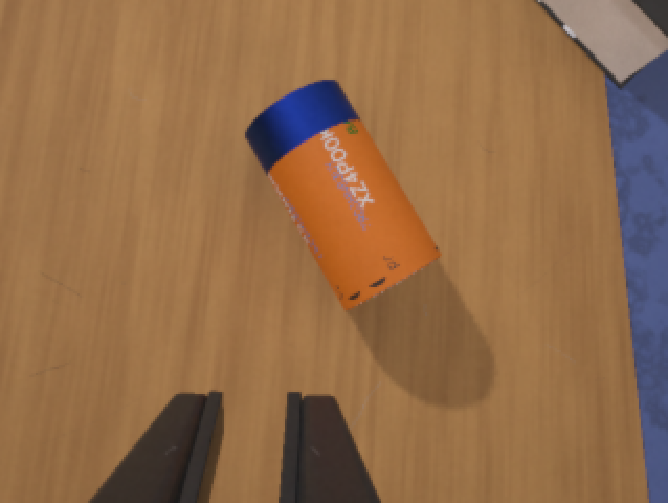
[INFO] sensor-to-battery @ <340, 191> distance (inches): 7.0
[INFO] estimated 3D distance, the surface at <55, 116> to the battery @ <340, 191> (inches): 3.7
[INFO] est. distance the surface at <516, 34> to the surface at <13, 166> (inches): 7.0
[INFO] sensor-to-surface at <5, 474> distance (inches): 7.0
[INFO] depth reading for the surface at <55, 116> (inches): 7.8
[INFO] measured depth of the surface at <505, 411> (inches): 8.2
[INFO] the surface at <336, 72> depth estimate (inches): 8.6
